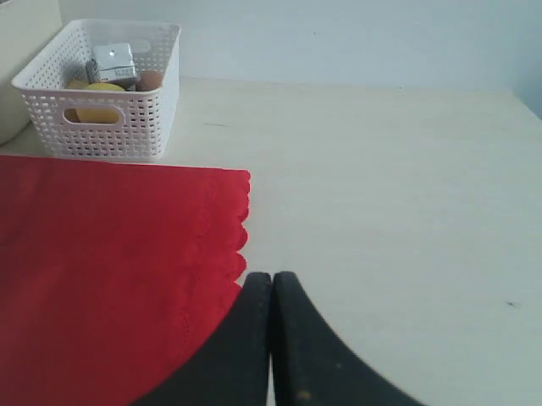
farther from viewpoint the spot at pixel (537,77) vs the spot at pixel (370,346): the spot at pixel (537,77)
the spot at pixel (532,371) observed depth: 12.1 inches
depth to the spot at pixel (187,392): 2.5 inches
range delta the spot at pixel (303,145) minus the spot at pixel (364,331): 8.0 inches
Distance (the spot at pixel (364,331), the spot at pixel (303,145)): 10.4 inches
range to the spot at pixel (231,152): 19.9 inches
estimated 3D distance, the spot at pixel (231,152) to the spot at pixel (537,77): 20.0 inches
